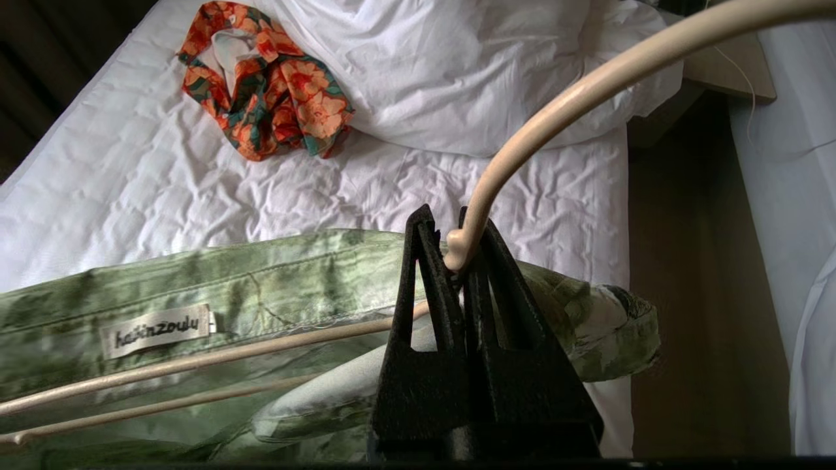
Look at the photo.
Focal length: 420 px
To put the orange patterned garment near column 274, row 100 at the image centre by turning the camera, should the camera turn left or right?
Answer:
Left
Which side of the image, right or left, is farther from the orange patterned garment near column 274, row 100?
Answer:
Right
